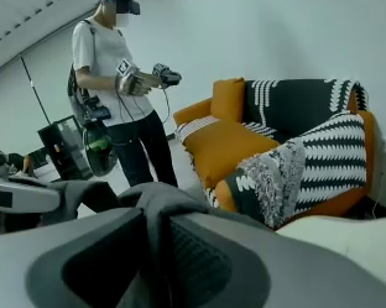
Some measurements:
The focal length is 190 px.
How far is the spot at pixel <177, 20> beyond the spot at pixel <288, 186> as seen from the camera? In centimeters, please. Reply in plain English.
That's about 176 centimetres.

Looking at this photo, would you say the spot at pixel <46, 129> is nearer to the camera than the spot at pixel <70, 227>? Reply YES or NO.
NO

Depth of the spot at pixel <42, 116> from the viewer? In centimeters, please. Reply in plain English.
275 centimetres or so.

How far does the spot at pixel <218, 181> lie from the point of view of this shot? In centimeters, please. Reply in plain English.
86 centimetres or so.

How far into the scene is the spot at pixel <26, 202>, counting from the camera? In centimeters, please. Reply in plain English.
The spot at pixel <26, 202> sits about 16 centimetres away.

